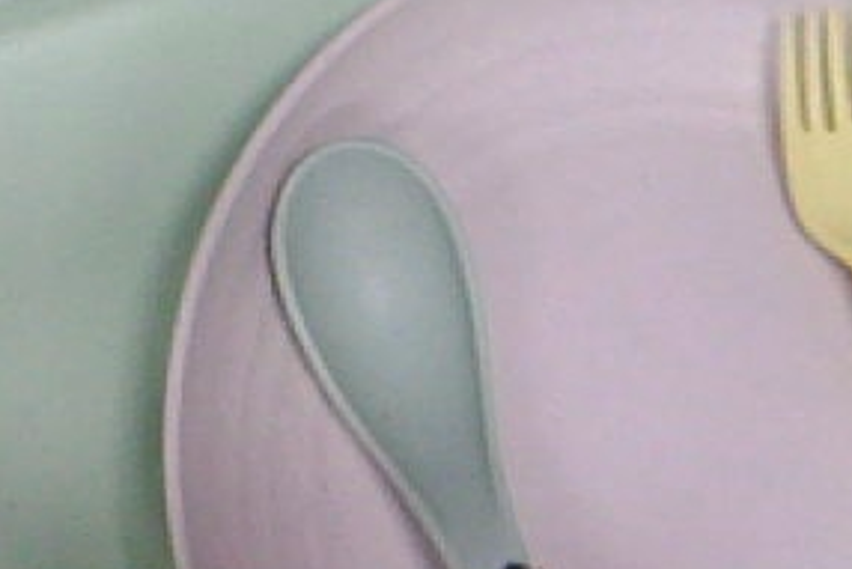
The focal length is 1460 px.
The longest side of the spoon is approximately 72 millimetres.
In camera coordinates, the spoon has a depth of 266 millimetres.
The spoon has a width of 30 millimetres.
